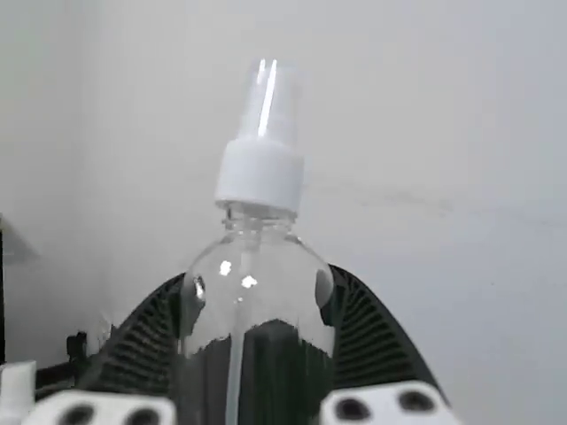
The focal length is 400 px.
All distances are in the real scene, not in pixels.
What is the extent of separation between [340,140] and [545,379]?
0.331 m

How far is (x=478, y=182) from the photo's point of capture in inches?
16.25

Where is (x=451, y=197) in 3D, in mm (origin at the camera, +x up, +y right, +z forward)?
(12, 185, 432)

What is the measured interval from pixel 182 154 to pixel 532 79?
547mm

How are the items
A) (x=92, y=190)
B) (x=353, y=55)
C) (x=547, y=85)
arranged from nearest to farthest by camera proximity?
(x=547, y=85)
(x=353, y=55)
(x=92, y=190)

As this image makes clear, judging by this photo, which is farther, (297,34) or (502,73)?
(297,34)

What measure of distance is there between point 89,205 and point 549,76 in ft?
3.165

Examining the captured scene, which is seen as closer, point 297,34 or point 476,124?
point 476,124

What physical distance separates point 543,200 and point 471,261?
0.090 meters

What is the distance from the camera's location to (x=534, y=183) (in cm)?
38.2

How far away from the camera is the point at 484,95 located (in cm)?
39.8

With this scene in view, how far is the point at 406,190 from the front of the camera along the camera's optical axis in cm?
46.4

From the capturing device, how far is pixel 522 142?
1.260 feet

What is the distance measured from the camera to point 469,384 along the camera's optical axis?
1.408 ft

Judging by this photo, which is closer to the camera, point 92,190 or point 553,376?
point 553,376

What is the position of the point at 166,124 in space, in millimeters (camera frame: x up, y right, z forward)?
(157, -209, 754)

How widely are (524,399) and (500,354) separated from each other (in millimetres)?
45

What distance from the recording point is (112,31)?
83.2cm

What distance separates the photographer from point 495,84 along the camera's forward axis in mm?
391

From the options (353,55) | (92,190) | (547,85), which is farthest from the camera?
(92,190)

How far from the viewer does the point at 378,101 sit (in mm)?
469

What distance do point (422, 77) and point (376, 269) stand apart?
230mm

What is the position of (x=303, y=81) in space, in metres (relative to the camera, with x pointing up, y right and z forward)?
(0.169, 0.033, 0.537)
